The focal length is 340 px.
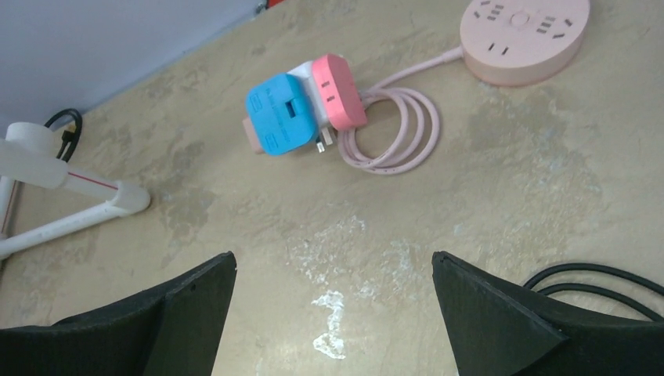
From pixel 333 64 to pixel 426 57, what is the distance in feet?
0.402

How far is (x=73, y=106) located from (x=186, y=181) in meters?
0.405

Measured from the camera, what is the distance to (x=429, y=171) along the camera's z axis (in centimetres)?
31.9

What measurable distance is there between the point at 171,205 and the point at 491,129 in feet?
1.307

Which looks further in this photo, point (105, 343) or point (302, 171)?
point (302, 171)

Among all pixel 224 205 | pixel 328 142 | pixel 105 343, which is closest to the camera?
pixel 105 343

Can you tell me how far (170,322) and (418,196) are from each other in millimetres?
259

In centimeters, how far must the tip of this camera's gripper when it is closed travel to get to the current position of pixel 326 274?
19.2

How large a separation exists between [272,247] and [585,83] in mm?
330

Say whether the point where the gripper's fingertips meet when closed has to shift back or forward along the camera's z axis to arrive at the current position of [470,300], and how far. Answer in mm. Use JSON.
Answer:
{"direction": "back", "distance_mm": 43}

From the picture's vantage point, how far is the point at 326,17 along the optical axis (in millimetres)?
437

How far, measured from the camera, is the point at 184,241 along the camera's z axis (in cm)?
42.4

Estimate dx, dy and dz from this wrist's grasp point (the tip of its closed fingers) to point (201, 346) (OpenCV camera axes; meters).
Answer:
(-0.042, 0.023, -0.040)

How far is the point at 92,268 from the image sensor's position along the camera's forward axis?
0.484 metres

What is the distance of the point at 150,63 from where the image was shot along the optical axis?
0.597 metres

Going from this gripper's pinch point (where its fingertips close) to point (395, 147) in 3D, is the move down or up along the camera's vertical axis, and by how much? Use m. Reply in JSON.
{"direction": "up", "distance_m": 0.068}

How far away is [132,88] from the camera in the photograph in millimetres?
584

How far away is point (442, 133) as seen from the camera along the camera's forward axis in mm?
325

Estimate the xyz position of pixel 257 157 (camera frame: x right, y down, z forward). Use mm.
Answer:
(-99, -44, 415)

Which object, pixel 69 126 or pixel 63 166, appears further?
pixel 69 126

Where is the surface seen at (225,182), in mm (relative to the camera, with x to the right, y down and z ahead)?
(-141, -14, 424)

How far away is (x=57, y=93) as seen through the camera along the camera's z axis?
0.629m

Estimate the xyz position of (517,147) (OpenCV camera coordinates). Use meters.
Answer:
(0.155, -0.039, 0.292)

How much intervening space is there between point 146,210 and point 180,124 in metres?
0.133

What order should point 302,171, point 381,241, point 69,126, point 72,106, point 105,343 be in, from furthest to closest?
1. point 72,106
2. point 69,126
3. point 302,171
4. point 381,241
5. point 105,343

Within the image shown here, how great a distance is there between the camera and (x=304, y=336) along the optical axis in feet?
1.057

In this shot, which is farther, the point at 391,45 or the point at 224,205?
the point at 224,205
